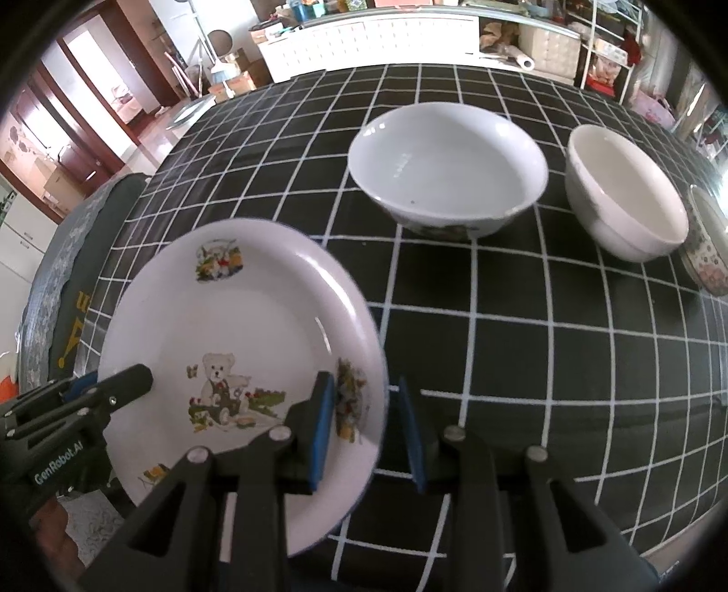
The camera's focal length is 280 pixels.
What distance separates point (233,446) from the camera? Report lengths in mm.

129mm

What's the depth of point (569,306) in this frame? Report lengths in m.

0.144m

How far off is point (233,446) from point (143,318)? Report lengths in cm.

10.6cm

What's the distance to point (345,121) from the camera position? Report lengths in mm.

253mm

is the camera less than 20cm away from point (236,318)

yes

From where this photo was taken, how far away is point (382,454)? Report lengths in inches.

5.3in

